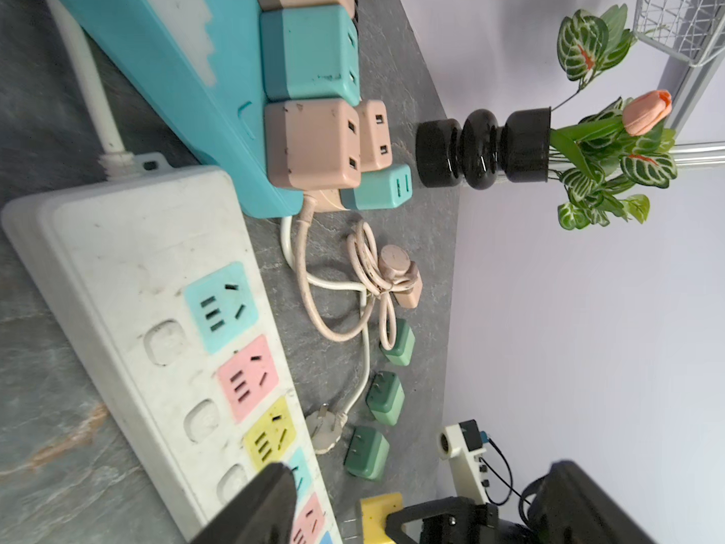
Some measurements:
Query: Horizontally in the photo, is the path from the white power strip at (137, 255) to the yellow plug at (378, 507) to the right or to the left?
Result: Right.
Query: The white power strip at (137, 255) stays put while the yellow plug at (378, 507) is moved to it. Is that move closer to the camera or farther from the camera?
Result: Closer.
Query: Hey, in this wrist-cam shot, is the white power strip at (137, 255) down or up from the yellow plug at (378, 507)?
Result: Up.
